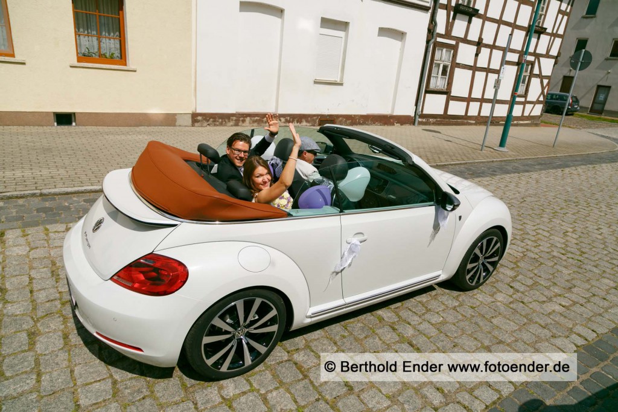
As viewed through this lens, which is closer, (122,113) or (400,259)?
(400,259)

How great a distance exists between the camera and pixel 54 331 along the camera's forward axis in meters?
3.10

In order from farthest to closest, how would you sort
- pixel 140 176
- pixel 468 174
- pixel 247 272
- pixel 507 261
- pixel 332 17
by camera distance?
pixel 332 17, pixel 468 174, pixel 507 261, pixel 140 176, pixel 247 272

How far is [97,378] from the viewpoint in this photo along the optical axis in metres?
2.71

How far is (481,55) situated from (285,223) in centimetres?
1873

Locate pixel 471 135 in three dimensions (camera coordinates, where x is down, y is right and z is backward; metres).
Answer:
(-2.81, 6.45, -16.23)

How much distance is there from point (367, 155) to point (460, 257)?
4.39 ft

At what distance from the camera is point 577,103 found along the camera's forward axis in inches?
1200

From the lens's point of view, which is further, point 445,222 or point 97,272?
point 445,222

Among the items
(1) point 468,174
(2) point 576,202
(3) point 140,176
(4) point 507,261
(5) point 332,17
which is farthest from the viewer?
(5) point 332,17

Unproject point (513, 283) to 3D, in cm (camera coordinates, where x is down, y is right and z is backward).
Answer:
(86, 227, -455)

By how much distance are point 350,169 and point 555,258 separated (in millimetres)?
3643

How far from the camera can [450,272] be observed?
4.01m

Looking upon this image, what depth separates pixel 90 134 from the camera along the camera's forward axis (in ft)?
31.3

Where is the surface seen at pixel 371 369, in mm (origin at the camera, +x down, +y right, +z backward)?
(1219, 466, -3055)

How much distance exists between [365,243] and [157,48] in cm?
950

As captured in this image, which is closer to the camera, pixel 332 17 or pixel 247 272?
pixel 247 272

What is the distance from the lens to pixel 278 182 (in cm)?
308

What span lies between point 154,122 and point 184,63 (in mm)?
1795

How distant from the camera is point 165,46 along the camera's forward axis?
1055 centimetres

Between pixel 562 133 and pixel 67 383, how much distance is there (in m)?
22.4

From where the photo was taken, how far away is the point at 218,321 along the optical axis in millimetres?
2592

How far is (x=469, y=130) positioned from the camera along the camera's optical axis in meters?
17.4
